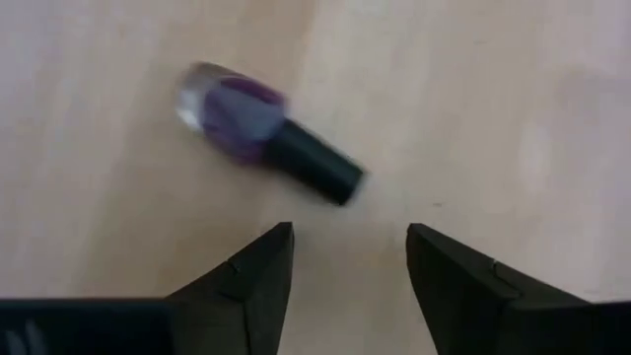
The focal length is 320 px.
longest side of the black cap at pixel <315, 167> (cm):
3.1
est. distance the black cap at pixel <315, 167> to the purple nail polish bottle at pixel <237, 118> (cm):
2.7
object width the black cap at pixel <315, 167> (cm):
1.4
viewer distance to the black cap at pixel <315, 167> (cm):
9.8
